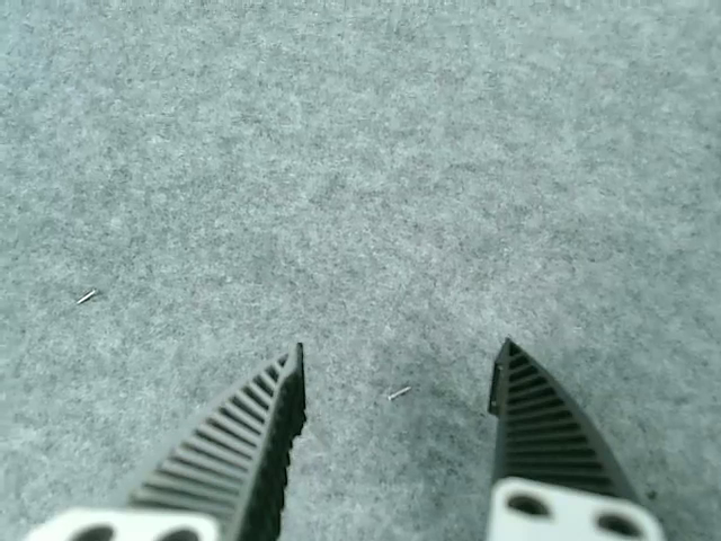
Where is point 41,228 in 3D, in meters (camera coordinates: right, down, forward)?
(-0.109, -0.014, 0.180)

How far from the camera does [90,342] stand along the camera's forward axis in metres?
0.169

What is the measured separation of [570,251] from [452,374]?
2.29 inches

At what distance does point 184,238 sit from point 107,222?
2.8cm

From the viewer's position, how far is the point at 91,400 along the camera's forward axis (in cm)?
16.4

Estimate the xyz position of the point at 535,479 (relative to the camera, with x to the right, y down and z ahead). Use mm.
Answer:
(29, 34, 81)

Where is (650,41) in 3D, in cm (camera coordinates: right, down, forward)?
(11.2, -8.4, 19.1)

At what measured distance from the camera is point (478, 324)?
168 millimetres

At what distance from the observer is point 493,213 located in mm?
177

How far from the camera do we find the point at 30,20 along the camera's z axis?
8.30 inches

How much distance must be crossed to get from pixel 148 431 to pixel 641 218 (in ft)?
0.576

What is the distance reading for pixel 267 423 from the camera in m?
0.097

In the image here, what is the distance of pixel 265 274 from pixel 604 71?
0.469 feet

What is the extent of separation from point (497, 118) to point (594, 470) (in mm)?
138

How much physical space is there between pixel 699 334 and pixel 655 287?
0.019m

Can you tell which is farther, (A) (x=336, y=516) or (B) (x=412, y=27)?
(B) (x=412, y=27)

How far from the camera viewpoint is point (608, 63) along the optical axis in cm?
18.8

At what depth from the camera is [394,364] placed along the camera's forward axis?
0.165 metres

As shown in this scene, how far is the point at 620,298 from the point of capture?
168 millimetres
